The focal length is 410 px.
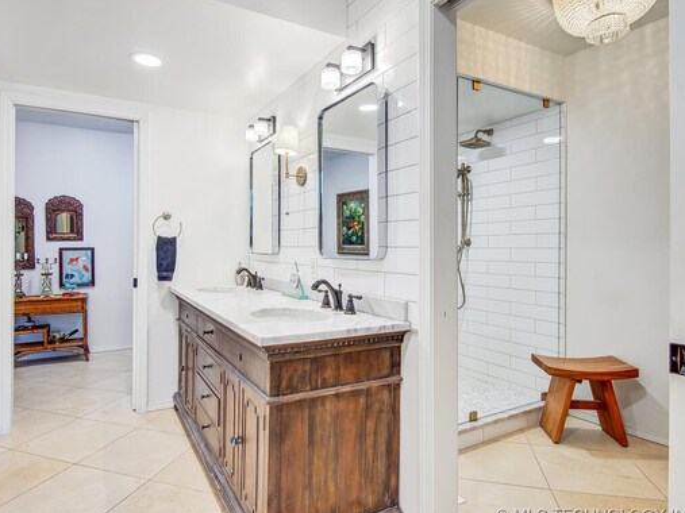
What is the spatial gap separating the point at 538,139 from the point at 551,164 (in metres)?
0.22

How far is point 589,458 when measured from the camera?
2.49 meters

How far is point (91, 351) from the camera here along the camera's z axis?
4.41 m

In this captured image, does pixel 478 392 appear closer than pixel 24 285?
Yes

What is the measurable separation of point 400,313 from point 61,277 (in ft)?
13.6

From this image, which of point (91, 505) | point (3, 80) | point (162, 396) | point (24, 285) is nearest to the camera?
point (91, 505)

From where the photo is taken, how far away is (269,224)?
9.88 feet

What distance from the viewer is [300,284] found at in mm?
2461

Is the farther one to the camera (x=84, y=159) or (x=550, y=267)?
(x=84, y=159)

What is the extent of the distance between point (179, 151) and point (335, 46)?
1546mm

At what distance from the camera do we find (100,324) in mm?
4462

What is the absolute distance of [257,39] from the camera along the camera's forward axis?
2.11 metres

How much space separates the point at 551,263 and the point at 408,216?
185 centimetres

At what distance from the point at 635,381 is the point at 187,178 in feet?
11.1

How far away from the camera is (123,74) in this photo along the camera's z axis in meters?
2.45

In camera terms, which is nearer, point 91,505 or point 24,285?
point 91,505

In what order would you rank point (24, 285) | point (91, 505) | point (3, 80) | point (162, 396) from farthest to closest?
point (24, 285) → point (162, 396) → point (3, 80) → point (91, 505)

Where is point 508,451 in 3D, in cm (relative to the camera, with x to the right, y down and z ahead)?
(97, 114, 253)

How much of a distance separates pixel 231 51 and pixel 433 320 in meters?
1.79

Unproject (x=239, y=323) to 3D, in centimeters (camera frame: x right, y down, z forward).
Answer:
(-42, 27, 162)

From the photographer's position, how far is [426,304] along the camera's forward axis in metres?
1.67

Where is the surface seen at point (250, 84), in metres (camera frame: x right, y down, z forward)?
(-0.62, -1.15, 2.67)

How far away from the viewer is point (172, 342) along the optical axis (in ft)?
10.2
